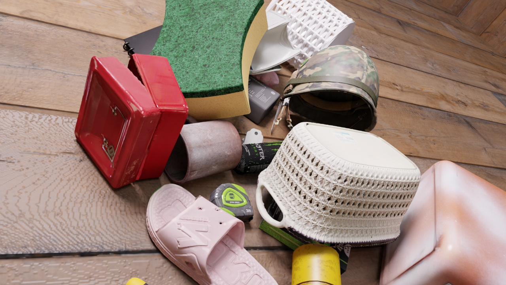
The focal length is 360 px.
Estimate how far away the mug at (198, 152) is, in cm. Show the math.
Opposite edges: (170, 154), (241, 154)
Actual size ≈ 11.6 cm
Size in pixels = 241 − 170 = 71 px
Distance = focal length × actual size / size in pixels = 360 × 11.6 / 71 = 58.8 cm
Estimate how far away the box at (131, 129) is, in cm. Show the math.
Opposite edges: (133, 54), (132, 182)
Actual size ≈ 18.7 cm
Size in pixels = √((133 − 132)² + (182 − 54)²) = 128 px
Distance = focal length × actual size / size in pixels = 360 × 18.7 / 128 = 52.6 cm
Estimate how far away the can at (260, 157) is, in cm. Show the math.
Opposite edges: (234, 170), (282, 141)
Actual size ≈ 10.1 cm
Size in pixels = √((282 − 234)² + (170 − 141)²) = 56 px
Distance = focal length × actual size / size in pixels = 360 × 10.1 / 56 = 64.9 cm
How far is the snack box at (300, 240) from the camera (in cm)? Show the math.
Opposite edges: (263, 220), (346, 270)
Actual size ≈ 16.0 cm
Size in pixels = √((346 − 263)² + (270 − 220)²) = 97 px
Distance = focal length × actual size / size in pixels = 360 × 16.0 / 97 = 59.4 cm
